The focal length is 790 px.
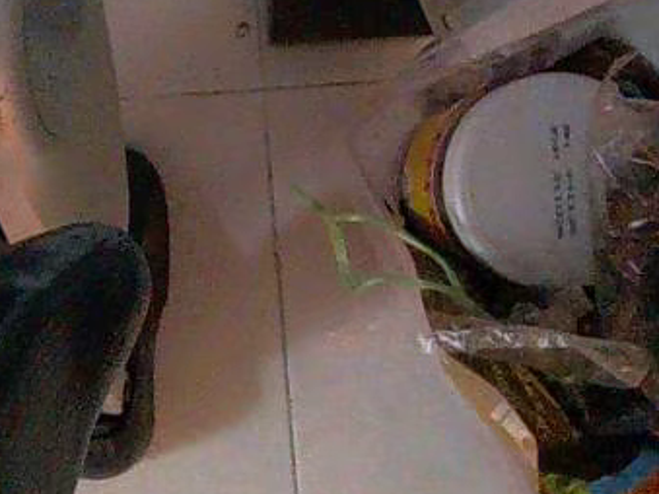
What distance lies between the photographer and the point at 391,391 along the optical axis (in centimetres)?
54.3

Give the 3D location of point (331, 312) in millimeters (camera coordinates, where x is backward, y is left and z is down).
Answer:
(-542, -1, 44)

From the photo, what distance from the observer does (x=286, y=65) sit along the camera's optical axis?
21.15 inches

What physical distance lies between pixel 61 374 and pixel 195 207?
46.8 cm

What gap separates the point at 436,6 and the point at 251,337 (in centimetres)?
24.8

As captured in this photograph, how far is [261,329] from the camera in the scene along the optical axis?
0.539 meters

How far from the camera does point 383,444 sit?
1.785 ft

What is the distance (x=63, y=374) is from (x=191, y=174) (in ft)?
1.542

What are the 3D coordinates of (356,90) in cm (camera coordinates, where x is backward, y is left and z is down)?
(-54.2, -1.9, -10.9)

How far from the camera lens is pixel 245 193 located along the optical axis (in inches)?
21.33

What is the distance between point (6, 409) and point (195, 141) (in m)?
0.485

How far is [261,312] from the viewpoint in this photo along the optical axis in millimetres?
539

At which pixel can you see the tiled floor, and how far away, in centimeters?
(226, 370), 53.7 centimeters

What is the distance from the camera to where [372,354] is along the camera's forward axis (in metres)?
0.542

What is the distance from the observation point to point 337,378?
1.774ft
